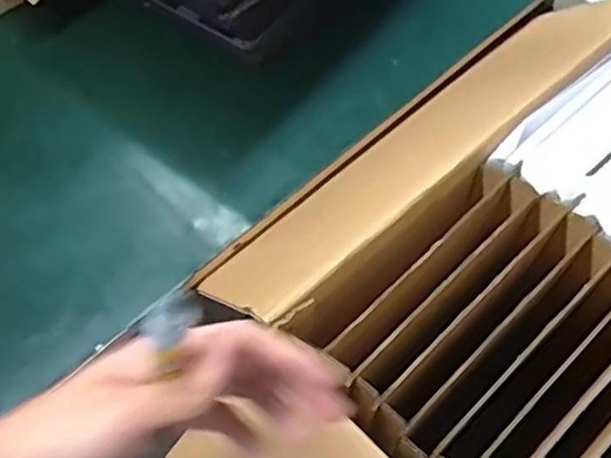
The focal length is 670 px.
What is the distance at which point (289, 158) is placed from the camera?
22.73 inches

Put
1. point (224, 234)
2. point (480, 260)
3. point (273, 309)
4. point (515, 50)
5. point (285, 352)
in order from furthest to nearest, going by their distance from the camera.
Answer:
point (515, 50)
point (224, 234)
point (480, 260)
point (273, 309)
point (285, 352)

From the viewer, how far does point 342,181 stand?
0.581 m

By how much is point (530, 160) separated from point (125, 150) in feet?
1.084

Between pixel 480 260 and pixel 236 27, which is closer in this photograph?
pixel 480 260

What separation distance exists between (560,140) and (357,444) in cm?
27.8

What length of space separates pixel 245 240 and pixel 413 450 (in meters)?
0.220

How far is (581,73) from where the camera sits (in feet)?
1.807

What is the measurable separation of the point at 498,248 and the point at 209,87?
0.283 m

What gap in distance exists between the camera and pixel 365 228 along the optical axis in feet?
1.557

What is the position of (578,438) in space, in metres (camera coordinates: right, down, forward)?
(0.180, 0.140, 0.455)

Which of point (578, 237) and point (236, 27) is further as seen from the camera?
point (236, 27)

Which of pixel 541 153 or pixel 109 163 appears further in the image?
pixel 109 163

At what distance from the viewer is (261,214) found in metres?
0.559

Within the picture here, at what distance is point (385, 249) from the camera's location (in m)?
0.493

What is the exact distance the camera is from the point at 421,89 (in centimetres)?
61.5

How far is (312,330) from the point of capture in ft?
1.544

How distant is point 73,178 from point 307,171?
0.201 metres

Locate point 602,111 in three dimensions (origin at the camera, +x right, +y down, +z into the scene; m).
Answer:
(0.221, -0.087, 0.539)

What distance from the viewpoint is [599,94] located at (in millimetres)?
545

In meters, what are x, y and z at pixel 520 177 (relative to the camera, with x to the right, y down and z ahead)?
(0.156, -0.036, 0.515)

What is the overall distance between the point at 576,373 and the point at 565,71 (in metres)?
0.235

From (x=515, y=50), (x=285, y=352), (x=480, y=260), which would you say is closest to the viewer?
(x=285, y=352)
